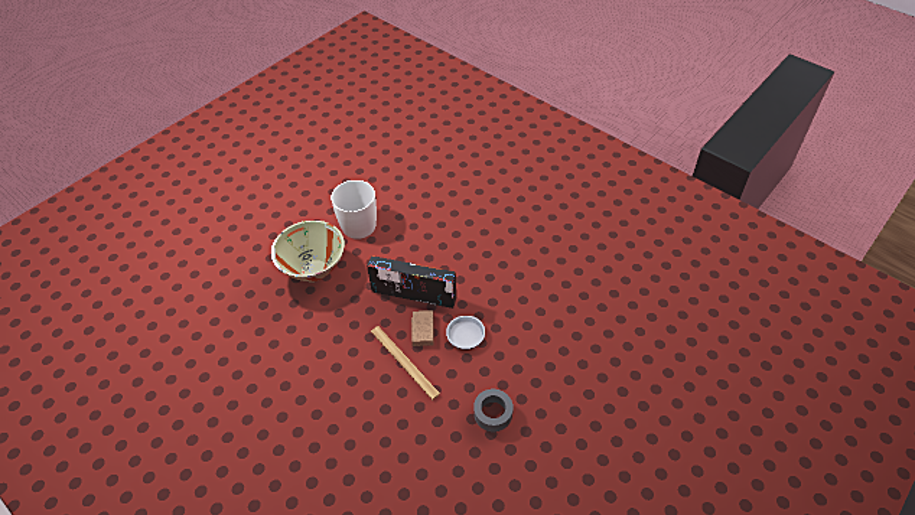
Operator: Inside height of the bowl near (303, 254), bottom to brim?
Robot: 5cm.
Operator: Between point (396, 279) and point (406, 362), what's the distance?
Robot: 12cm.
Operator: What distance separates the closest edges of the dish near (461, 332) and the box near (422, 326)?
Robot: 2cm.
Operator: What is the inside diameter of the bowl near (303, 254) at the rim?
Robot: 10cm.
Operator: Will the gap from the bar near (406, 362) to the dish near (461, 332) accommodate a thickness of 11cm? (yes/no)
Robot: No.
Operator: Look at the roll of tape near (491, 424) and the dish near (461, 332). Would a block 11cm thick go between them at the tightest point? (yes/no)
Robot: No.
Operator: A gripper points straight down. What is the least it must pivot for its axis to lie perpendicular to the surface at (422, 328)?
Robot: 0 deg.
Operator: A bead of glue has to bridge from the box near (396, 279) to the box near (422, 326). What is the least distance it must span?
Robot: 2cm.
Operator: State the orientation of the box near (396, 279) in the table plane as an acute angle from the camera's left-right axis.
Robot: 15 deg.
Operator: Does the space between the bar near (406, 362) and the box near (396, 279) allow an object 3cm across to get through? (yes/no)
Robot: Yes.
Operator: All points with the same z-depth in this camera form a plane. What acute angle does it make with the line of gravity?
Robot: 52 deg.
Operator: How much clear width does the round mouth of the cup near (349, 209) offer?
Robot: 6cm.
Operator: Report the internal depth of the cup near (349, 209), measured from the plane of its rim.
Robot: 7cm.
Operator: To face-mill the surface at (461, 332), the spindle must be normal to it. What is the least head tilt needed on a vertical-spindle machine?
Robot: 1 deg.
